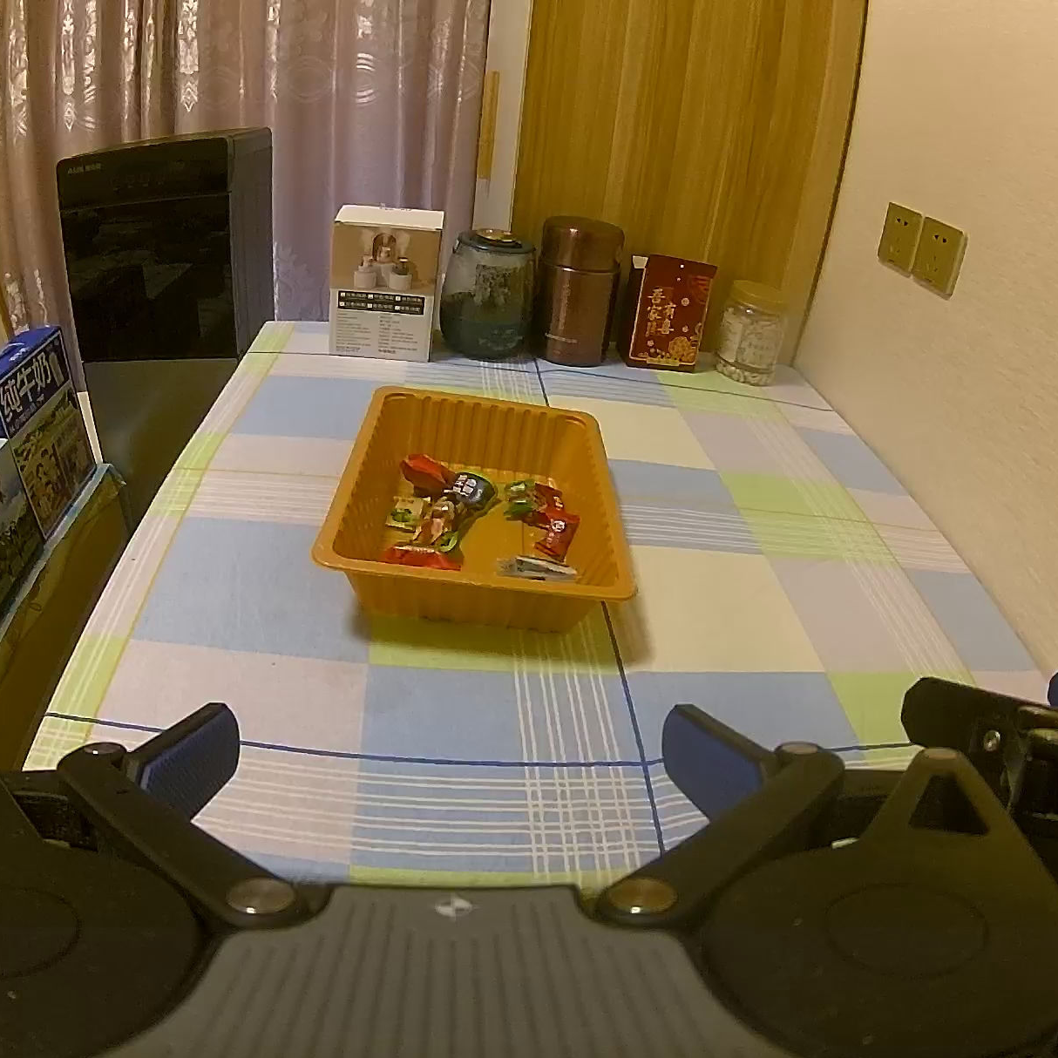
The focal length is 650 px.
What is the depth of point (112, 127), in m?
1.298
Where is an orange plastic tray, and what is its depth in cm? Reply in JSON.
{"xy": [510, 442], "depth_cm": 62.0}
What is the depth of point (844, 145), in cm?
71.1
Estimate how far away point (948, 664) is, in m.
0.447
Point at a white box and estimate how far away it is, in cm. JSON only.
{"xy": [383, 265], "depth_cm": 73.7}
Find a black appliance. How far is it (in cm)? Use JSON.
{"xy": [166, 222], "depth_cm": 85.0}
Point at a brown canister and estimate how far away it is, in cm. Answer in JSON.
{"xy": [573, 316], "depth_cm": 81.5}
